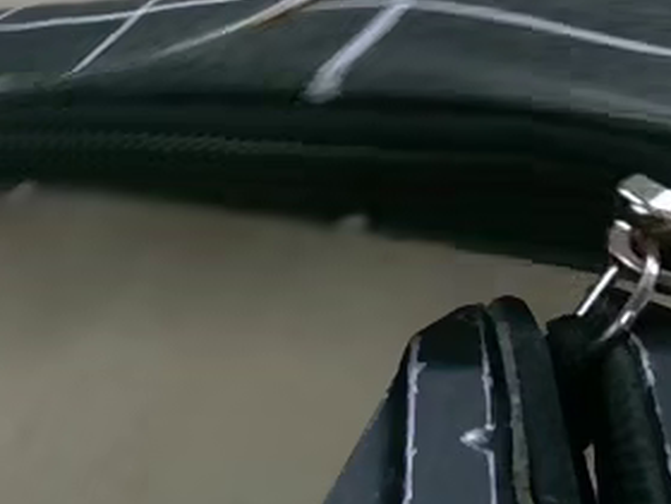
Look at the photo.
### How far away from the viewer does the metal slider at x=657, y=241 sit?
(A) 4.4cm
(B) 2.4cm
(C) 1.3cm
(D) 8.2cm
D

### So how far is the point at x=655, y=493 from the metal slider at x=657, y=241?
2.7cm

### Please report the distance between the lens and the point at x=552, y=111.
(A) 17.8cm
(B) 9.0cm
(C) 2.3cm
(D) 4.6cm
B

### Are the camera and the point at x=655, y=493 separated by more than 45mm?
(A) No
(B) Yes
B

